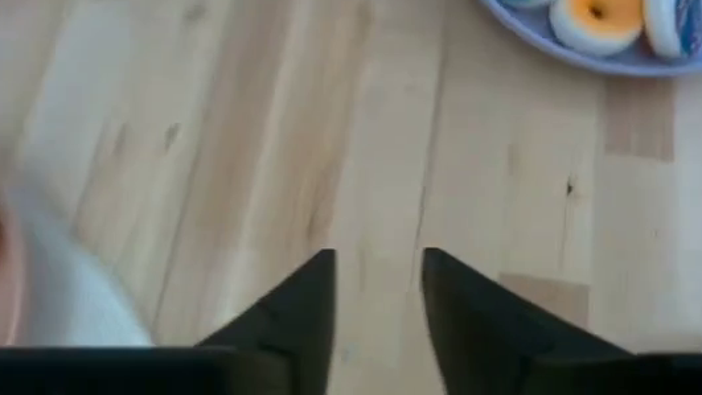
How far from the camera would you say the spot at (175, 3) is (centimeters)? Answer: Approximately 24.6 cm
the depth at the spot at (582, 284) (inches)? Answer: Approximately 8.4 in
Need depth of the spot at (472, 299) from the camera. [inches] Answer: Approximately 3.0 in
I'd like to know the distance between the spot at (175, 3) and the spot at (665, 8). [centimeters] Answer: Approximately 26.2 cm
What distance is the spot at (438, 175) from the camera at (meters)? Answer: Approximately 0.226 m
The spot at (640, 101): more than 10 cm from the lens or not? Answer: Yes
